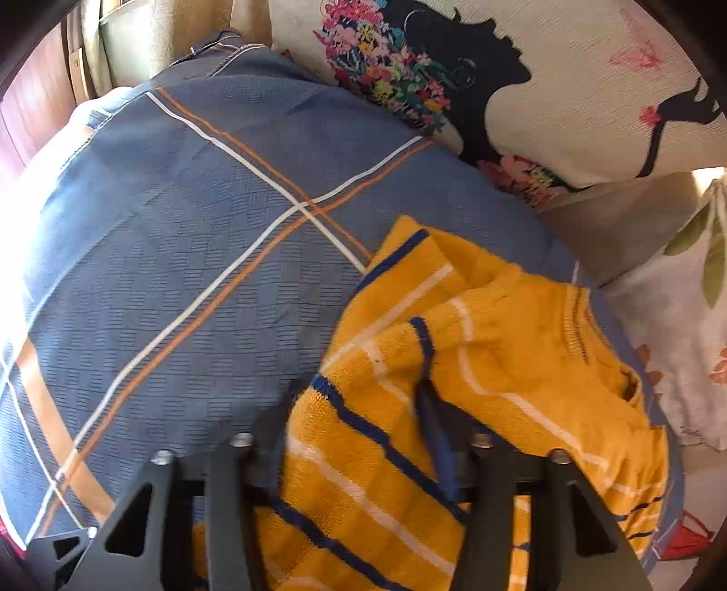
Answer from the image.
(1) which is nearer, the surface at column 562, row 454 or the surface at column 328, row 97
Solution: the surface at column 562, row 454
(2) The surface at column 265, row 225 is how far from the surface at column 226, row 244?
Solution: 2.3 centimeters
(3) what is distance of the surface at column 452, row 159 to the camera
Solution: 18.5 centimeters
